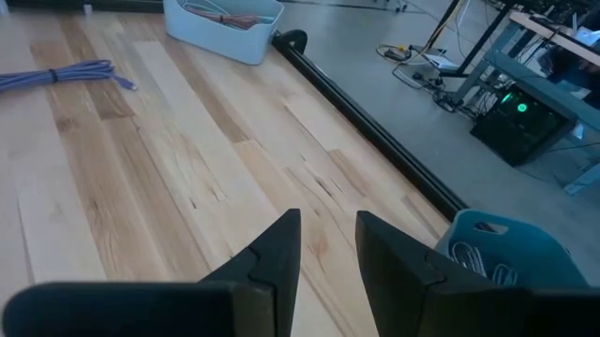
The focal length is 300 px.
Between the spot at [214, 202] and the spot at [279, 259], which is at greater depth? The spot at [214, 202].
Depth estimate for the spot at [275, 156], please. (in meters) About 0.420 m.
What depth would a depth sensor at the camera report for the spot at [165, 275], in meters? About 0.271 m.
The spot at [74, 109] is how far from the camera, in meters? About 0.368 m.
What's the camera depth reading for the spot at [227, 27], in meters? About 0.520 m.
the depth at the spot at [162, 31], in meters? About 0.555 m.
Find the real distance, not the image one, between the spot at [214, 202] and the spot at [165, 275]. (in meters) About 0.093 m.
